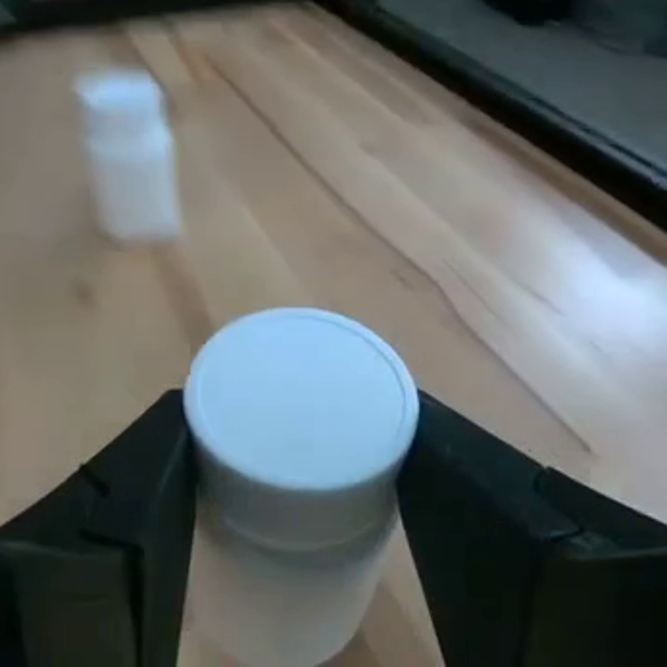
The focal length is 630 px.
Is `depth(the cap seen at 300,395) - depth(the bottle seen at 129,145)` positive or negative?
negative
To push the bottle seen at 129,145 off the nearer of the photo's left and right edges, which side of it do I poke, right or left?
right
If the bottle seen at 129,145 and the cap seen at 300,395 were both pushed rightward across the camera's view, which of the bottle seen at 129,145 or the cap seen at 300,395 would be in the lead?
the cap
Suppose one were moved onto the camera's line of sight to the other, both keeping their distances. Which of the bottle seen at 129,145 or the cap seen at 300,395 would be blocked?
the bottle
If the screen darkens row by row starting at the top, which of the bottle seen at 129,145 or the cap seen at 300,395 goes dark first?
the bottle
